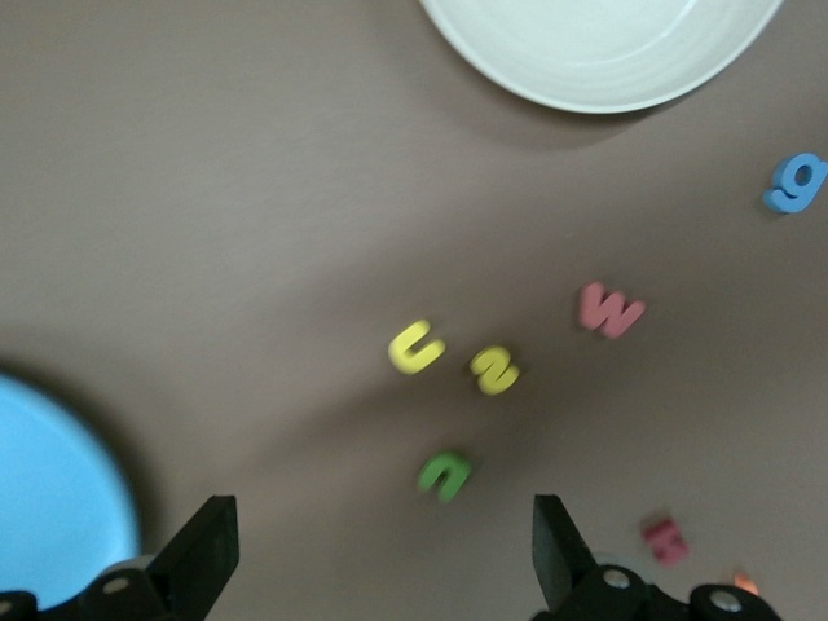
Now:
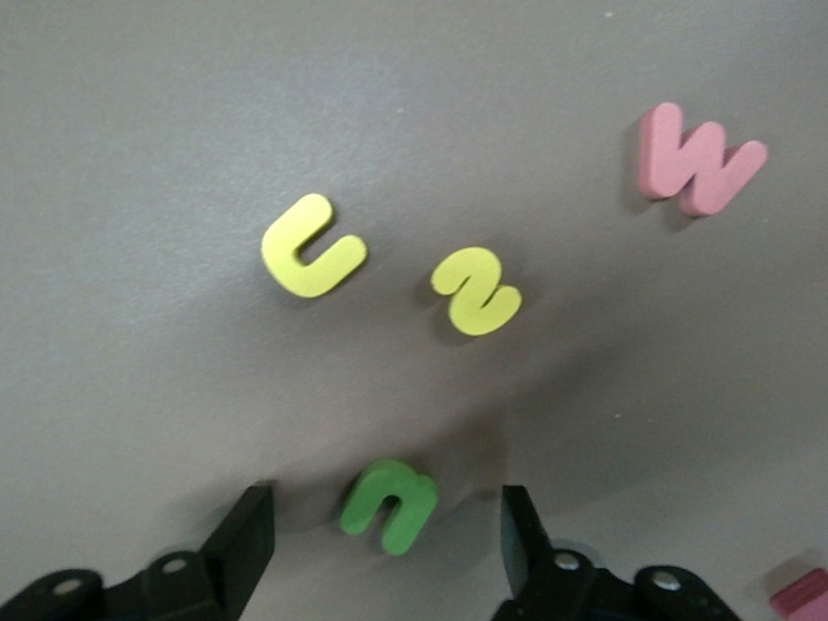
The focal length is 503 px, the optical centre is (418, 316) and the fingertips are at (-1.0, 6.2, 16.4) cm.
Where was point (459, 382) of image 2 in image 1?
[483, 415]
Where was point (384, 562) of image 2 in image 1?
[437, 506]
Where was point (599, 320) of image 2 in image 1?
[557, 385]
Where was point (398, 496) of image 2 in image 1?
[448, 471]
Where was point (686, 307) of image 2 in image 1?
[601, 380]
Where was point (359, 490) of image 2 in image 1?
[427, 469]
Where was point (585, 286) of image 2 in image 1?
[551, 368]
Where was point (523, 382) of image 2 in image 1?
[515, 416]
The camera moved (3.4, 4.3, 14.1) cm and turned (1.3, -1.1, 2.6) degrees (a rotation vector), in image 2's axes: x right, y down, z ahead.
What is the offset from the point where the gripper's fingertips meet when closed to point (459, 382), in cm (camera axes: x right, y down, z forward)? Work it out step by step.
Match in image 1: (483, 415)
Lens distortion: small
Corrected for the turn = (483, 415) rotated by (-1.3, 1.1, -2.6) degrees = (498, 424)
Parallax in y = 424 - 382 = 42 px
Pixels from centre = 424 - 316 = 108 px
Depth = (focal length * move down - pixels from centre * move ahead) / parallax = (503 * 4.3 - 108 * 14.1) / 42 = (2162.9 - 1522.8) / 42 = 640.1 / 42 = 15.2 cm
Right of the camera = (x - centre x) * depth / focal length = (459 - 418) * 15.2 / 503 = 1.2 cm
Down from the camera = (y - centre y) * depth / focal length = (382 - 316) * 15.2 / 503 = 2.0 cm
From the fingertips = (right, down, depth) - fingertips = (1.2, 2.0, 15.2) - (-1.0, 6.2, 16.4) = (2.2, -4.2, -1.2) cm
Is that point where the fingertips would close? no
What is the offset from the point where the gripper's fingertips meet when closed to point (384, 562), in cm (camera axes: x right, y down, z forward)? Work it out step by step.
Match in image 1: (437, 506)
Lens distortion: small
Corrected for the turn = (437, 506) rotated by (-1.3, 1.1, -2.6) degrees = (456, 518)
Parallax in x = 456 - 384 = 72 px
Pixels from centre = 456 - 418 = 38 px
Depth = (focal length * move right - pixels from centre * move ahead) / parallax = (503 * 3.4 - 38 * 14.1) / 72 = (1710.2 - 535.8) / 72 = 1174.4 / 72 = 16.3 cm
Right of the camera = (x - centre x) * depth / focal length = (384 - 418) * 16.3 / 503 = -1.1 cm
Down from the camera = (y - centre y) * depth / focal length = (562 - 316) * 16.3 / 503 = 8.0 cm
From the fingertips = (right, down, depth) - fingertips = (-1.1, 8.0, 16.3) - (-1.0, 6.2, 16.4) = (-0.1, 1.8, -0.1) cm
Is that point where the fingertips would close? maybe
